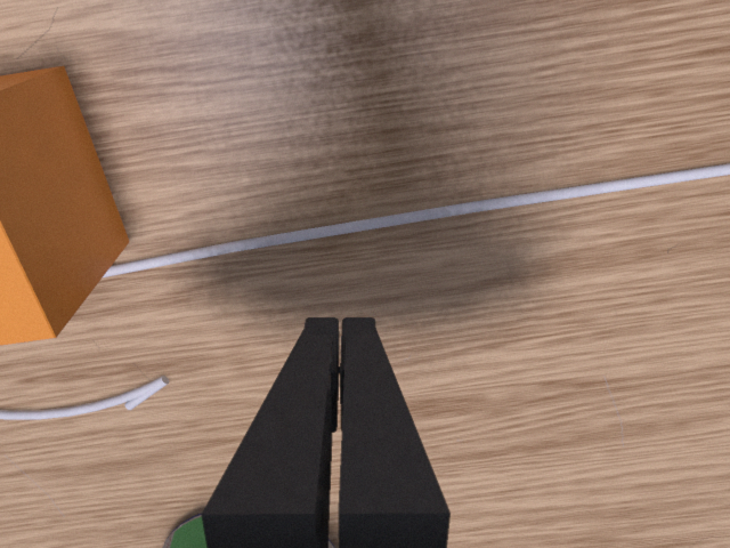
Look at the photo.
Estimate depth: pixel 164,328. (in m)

approximately 0.194m

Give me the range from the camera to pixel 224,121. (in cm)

approximately 16.2cm

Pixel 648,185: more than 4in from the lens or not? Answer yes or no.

yes

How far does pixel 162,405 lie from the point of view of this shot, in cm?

approximately 20.9cm

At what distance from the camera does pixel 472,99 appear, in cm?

approximately 16.1cm

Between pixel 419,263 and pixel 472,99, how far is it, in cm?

approximately 5.1cm

